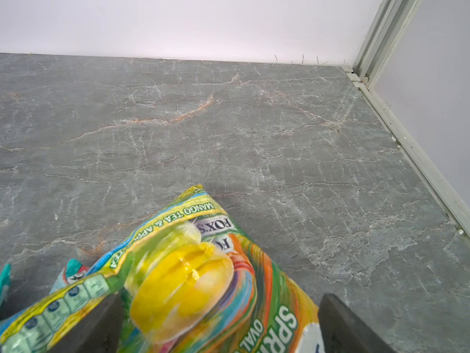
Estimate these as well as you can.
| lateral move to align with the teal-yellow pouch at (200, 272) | 0.3 inches left |
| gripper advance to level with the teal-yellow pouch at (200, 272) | 0.6 inches |
